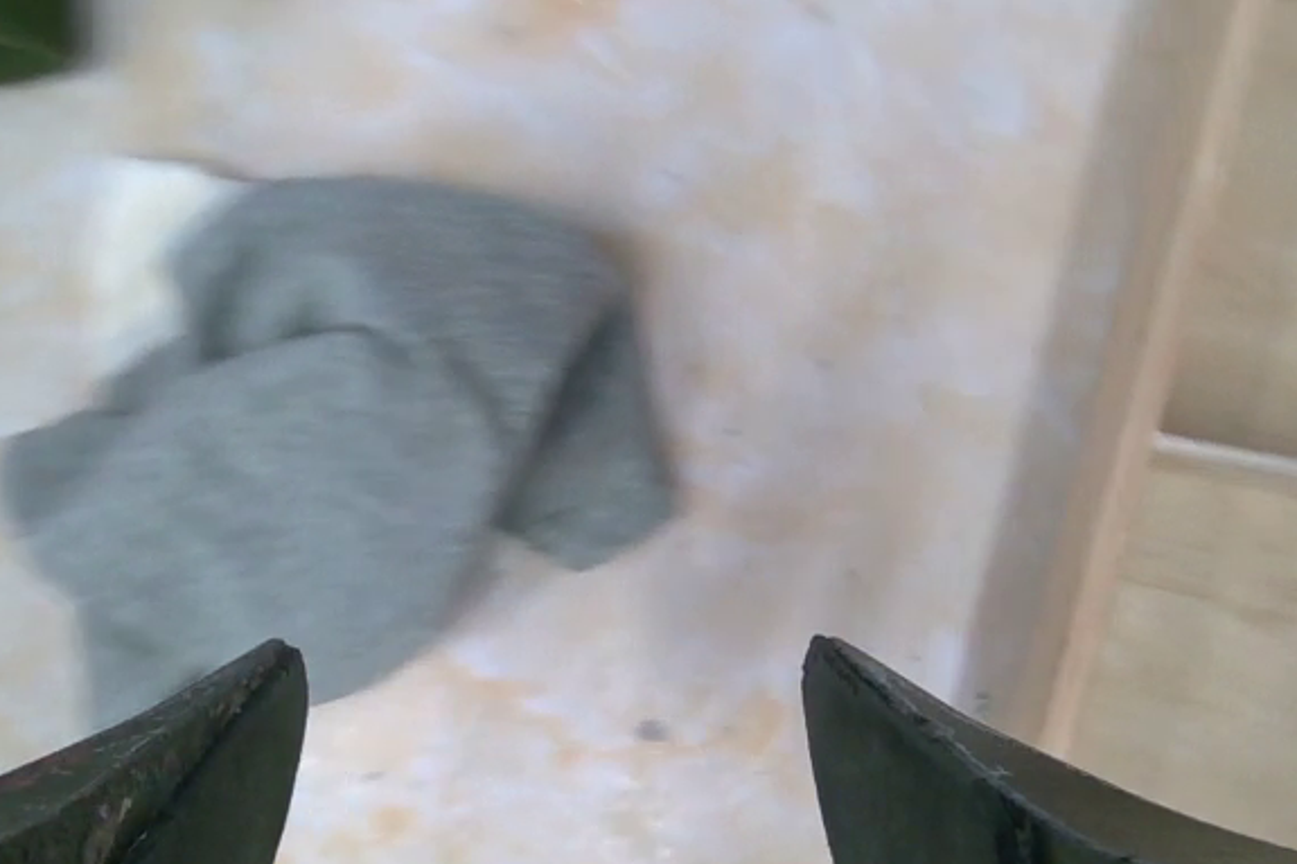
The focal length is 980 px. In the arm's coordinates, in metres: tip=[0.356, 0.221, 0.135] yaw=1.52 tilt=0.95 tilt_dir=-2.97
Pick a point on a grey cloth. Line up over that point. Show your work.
Grey cloth: at (391, 404)
Going straight down, the gripper lands at: (690, 621)
Error right in the image ≈ -0.066 m
Error up in the image ≈ 0.054 m
Image right, in the arm's axes = (cos(yaw), sin(yaw)) = (cos(1.52), sin(1.52)) = (0.051, 0.999)
Image up, in the arm's axes = (-sin(yaw), cos(yaw)) = (-0.999, 0.051)
Move = error right · image right + error up · image up = -0.066 · (0.051, 0.999) + 0.054 · (-0.999, 0.051) = (-0.057, -0.063) m
Target = tip + move = (0.356, 0.221) + (-0.057, -0.063) = (0.299, 0.158) m
Distance to move = √((-0.057)² + (-0.063)²) = 0.085 m
Already lined up (within 0.02 m)? 0.085 ≥ 0.02, so no
